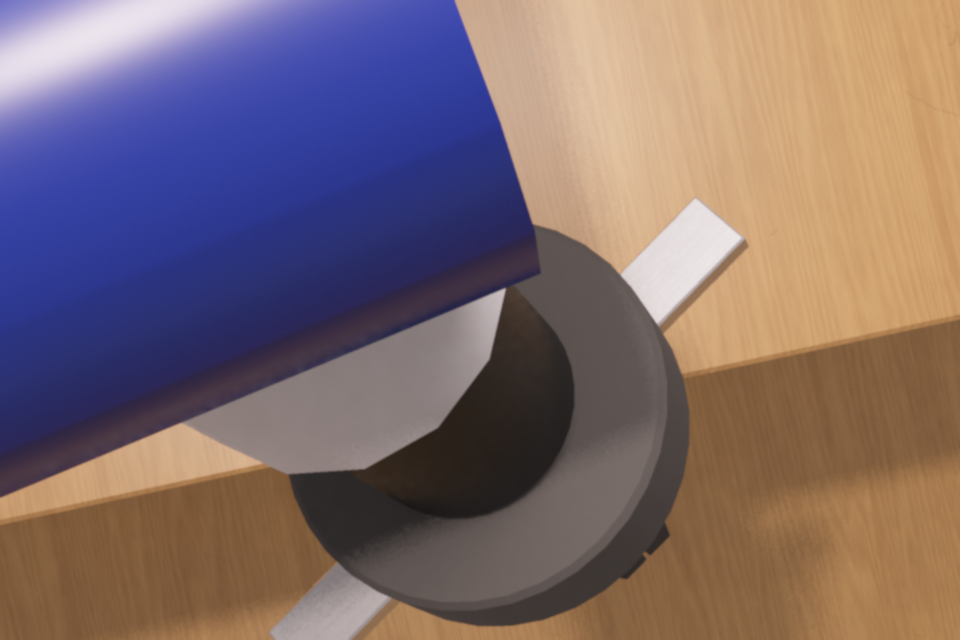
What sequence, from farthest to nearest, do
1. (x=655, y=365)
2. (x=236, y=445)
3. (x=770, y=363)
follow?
1. (x=770, y=363)
2. (x=655, y=365)
3. (x=236, y=445)

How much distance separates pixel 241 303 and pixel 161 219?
1.4 cm

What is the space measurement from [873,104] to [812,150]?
1.19 inches

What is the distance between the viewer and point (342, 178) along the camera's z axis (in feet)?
0.556

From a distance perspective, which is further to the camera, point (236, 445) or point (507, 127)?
point (507, 127)

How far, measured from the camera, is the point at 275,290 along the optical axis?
177 millimetres

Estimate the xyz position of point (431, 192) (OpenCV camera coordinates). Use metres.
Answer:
(-0.005, -0.014, 0.174)

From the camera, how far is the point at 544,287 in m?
0.327

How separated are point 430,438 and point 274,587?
1.153m

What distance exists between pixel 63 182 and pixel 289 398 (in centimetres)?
6.3

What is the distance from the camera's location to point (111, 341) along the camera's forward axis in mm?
175

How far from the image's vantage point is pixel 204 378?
18.6 centimetres

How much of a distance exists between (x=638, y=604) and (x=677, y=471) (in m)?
1.093

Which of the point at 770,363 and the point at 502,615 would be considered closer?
the point at 502,615

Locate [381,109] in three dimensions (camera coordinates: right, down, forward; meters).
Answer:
(-0.010, -0.022, 0.168)

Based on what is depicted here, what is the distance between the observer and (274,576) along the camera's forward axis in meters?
1.391

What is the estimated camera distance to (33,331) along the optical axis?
6.71 inches

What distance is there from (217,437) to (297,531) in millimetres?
1174

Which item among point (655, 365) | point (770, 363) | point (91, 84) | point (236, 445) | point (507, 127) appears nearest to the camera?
point (91, 84)

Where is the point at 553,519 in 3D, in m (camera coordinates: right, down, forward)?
(0.014, 0.038, 0.311)

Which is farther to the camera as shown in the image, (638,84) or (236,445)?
(638,84)

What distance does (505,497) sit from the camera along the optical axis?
1.012ft

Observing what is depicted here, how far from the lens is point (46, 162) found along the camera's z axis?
0.163 metres
